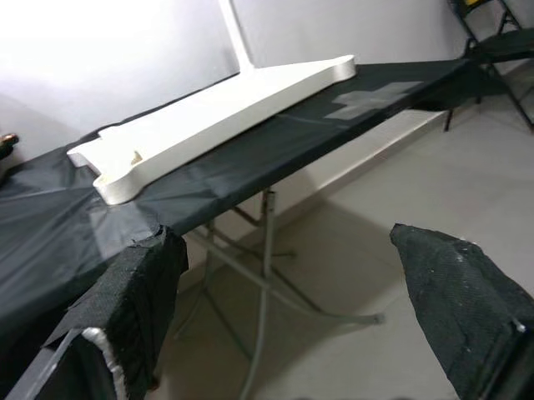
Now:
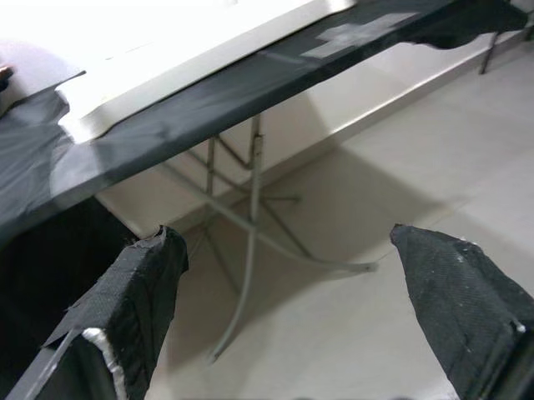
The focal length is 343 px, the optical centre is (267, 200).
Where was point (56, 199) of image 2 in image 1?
[110, 261]
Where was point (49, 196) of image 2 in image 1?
[101, 258]
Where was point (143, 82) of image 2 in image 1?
[175, 145]
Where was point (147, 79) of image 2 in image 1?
[178, 142]
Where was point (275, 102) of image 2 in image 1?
[313, 160]
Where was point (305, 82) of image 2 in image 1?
[339, 140]
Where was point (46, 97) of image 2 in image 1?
[52, 163]
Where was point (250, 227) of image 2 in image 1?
[263, 282]
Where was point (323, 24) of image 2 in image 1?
[332, 91]
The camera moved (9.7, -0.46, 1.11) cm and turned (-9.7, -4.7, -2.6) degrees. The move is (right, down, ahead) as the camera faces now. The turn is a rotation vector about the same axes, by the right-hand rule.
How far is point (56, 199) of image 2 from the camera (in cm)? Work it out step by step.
Match in image 1: (110, 261)
Lens distortion: small
With the camera's turn undone = (110, 261) rotated by (9.7, 4.7, 2.6) degrees = (144, 195)
Shift in x = 144 - 56 = 88 px
Pixels from centre = 144 - 267 = -123 px
Depth = (focal length * move right - pixels from centre * move ahead) / shift = (343 * 9.7 - (-123) * 1.11) / 88 = (3327.1 - (-136.53)) / 88 = 3463.63 / 88 = 39.4 cm
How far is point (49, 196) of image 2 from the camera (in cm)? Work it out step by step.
Match in image 1: (101, 258)
Lens distortion: small
With the camera's turn undone = (101, 258) rotated by (9.7, 4.7, 2.6) degrees = (135, 192)
Shift in x = 135 - 49 = 86 px
Pixels from centre = 135 - 267 = -132 px
Depth = (focal length * move right - pixels from centre * move ahead) / shift = (343 * 9.7 - (-132) * 1.11) / 86 = (3327.1 - (-146.52)) / 86 = 3473.62 / 86 = 40.4 cm
